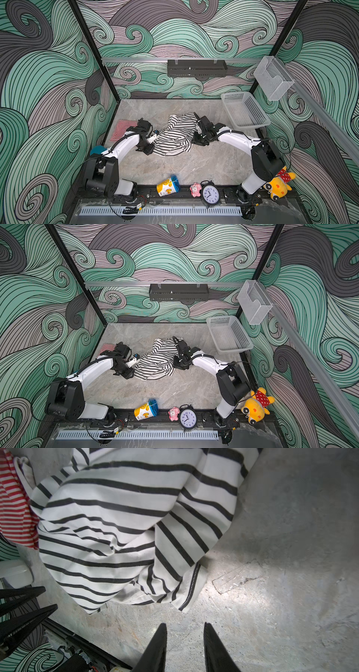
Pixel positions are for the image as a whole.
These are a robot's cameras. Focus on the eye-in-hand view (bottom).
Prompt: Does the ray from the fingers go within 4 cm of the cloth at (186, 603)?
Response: yes

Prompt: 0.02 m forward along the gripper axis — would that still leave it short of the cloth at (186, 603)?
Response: yes

